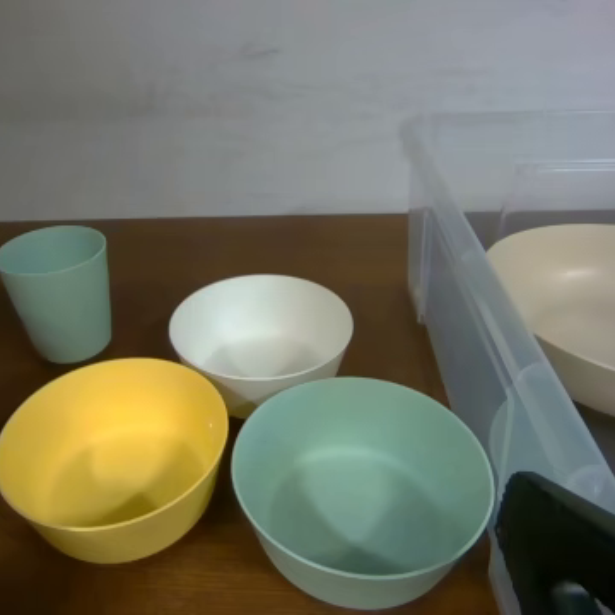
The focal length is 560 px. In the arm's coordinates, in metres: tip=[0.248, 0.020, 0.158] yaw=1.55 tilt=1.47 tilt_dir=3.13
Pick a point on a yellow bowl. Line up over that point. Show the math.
Yellow bowl: at (111, 451)
Spot straight below the gripper: below the picture
Error right in the picture ≈ -0.080 m
Error up in the picture ≈ 0.158 m
Picture right, in the arm's axes = (cos(yaw), sin(yaw)) = (cos(1.55), sin(1.55)) = (0.021, 1.000)
Picture up, in the arm's axes = (-sin(yaw), cos(yaw)) = (-1.000, 0.021)
Move = error right × picture right + error up × picture up = -0.080 × (0.021, 1.000) + 0.158 × (-1.000, 0.021) = (-0.160, -0.077) m
Target = tip + move = (0.248, 0.020) + (-0.160, -0.077) = (0.088, -0.057) m
Length of the move = √((-0.160)² + (-0.077)²) = 0.178 m
Already lined up (within 0.02 m)? 0.178 ≥ 0.02, so no
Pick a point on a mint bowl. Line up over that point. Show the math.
Mint bowl: at (363, 487)
Spot straight below the gripper: below the picture
Error right in the picture ≈ 0.058 m
Error up in the picture ≈ 0.141 m
Picture right, in the arm's axes = (cos(yaw), sin(yaw)) = (cos(1.55), sin(1.55)) = (0.021, 1.000)
Picture up, in the arm's axes = (-sin(yaw), cos(yaw)) = (-1.000, 0.021)
Move = error right × picture right + error up × picture up = 0.058 × (0.021, 1.000) + 0.141 × (-1.000, 0.021) = (-0.140, 0.061) m
Target = tip + move = (0.248, 0.020) + (-0.140, 0.061) = (0.108, 0.081) m
Length of the move = √((-0.140)² + 0.061²) = 0.153 m
Already lined up (within 0.02 m)? 0.153 ≥ 0.02, so no
